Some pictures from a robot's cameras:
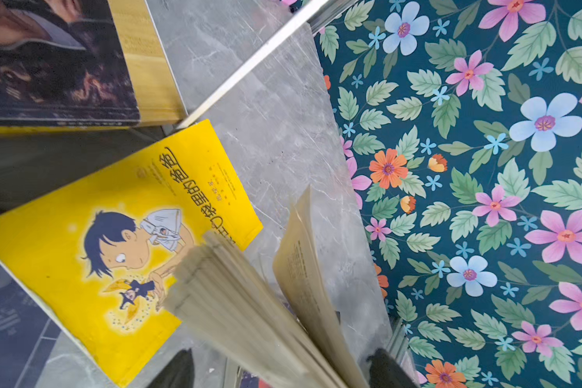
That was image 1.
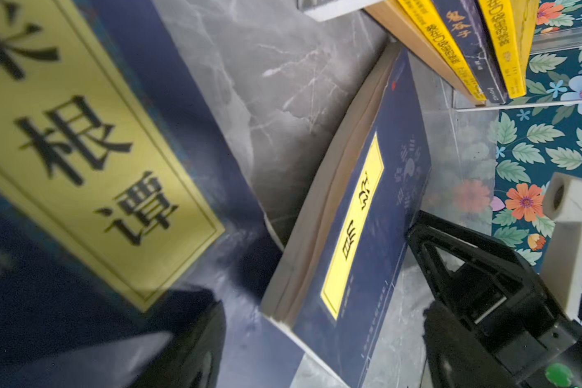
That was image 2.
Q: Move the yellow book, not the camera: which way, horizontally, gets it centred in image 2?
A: Left.
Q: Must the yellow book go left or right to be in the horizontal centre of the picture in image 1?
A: Right.
